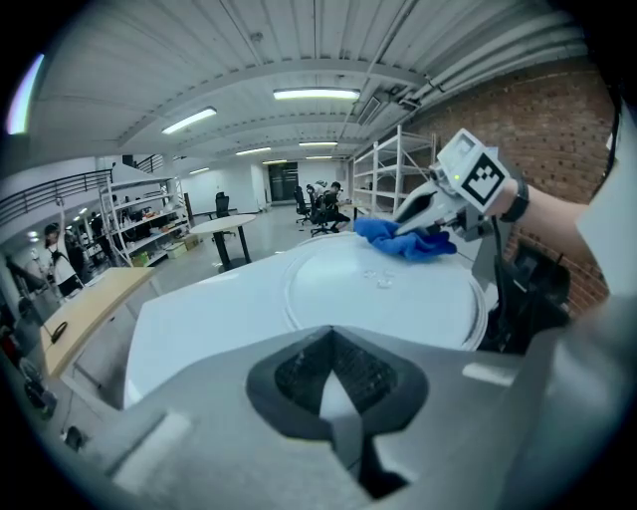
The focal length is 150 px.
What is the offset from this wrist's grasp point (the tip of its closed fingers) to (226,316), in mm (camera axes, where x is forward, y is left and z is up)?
(24, 111, -13)

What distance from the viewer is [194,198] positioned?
17.592 feet

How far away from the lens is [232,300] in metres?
0.148

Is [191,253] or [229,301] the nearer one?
[229,301]

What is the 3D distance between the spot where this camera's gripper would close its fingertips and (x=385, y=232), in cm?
18.6

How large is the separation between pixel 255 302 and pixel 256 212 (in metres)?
6.432

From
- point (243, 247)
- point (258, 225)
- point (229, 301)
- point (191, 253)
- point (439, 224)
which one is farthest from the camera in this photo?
point (258, 225)

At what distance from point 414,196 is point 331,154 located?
5974mm

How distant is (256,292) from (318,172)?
5.972 m

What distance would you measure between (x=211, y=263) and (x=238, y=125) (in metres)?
3.337

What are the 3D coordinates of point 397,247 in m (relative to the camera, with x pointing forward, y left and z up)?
(0.229, -0.119, 0.009)

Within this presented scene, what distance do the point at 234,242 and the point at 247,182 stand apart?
10.944 feet

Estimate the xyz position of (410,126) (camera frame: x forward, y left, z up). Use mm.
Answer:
(2035, -1586, 2349)

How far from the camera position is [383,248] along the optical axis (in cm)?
24.8

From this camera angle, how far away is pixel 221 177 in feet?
16.932

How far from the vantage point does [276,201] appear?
568.9 centimetres

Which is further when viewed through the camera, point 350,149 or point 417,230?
point 350,149

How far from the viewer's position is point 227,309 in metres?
0.140

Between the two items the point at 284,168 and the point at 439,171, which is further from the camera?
the point at 284,168

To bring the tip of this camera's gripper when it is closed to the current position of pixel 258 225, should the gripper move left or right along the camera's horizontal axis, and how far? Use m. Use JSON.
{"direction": "left", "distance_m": 2.091}

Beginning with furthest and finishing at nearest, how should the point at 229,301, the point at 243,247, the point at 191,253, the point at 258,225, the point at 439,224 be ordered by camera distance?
the point at 258,225 → the point at 191,253 → the point at 243,247 → the point at 439,224 → the point at 229,301

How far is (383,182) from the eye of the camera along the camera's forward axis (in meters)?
3.654

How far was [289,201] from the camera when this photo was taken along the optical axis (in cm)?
569.3

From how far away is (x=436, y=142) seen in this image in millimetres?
1573

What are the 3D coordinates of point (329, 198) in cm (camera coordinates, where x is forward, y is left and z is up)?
(302.6, -11.1, 113.9)

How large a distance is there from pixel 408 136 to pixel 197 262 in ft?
13.442
